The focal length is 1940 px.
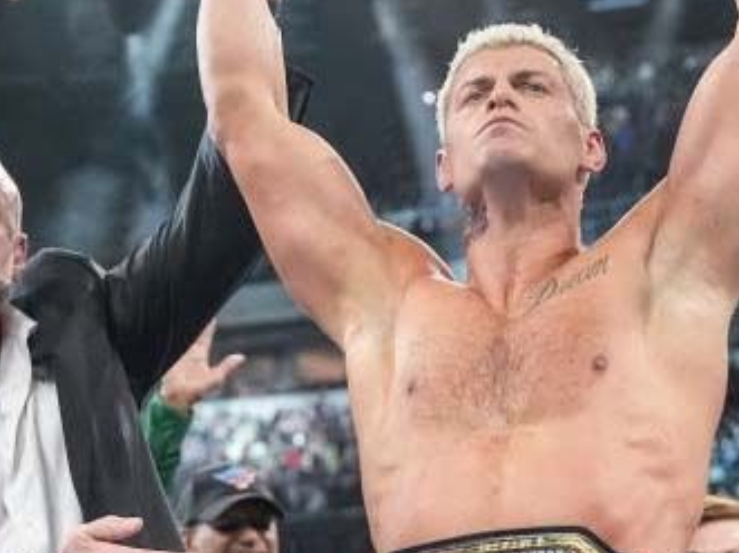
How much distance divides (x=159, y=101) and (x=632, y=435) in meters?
15.4

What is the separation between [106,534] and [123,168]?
16.0 m

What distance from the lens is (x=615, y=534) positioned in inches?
77.4

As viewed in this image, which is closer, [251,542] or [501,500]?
[501,500]

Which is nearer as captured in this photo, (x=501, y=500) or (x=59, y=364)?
(x=501, y=500)

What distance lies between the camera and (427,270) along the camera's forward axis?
2301mm

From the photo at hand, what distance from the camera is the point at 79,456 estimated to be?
238 centimetres

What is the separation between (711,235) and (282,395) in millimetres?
15396

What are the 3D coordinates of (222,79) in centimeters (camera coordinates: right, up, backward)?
(-18, 24, -240)

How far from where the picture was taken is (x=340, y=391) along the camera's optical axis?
17644 mm

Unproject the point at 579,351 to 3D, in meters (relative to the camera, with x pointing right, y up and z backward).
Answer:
(0.22, -0.08, -2.09)

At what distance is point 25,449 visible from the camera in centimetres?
237

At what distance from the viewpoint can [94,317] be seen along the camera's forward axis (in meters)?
2.55

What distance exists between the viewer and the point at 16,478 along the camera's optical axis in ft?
7.71

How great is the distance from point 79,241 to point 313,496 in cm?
362

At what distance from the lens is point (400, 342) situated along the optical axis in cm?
220

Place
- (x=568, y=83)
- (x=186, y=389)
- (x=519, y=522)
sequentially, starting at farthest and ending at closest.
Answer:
(x=186, y=389), (x=568, y=83), (x=519, y=522)

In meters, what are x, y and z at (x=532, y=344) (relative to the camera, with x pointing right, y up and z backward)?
(0.18, -0.07, -2.12)

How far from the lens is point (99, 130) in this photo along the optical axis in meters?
17.9

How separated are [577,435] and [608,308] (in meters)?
0.17

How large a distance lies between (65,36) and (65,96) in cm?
68

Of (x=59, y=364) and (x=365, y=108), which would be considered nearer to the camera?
(x=59, y=364)

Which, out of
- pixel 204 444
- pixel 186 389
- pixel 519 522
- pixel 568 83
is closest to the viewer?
pixel 519 522
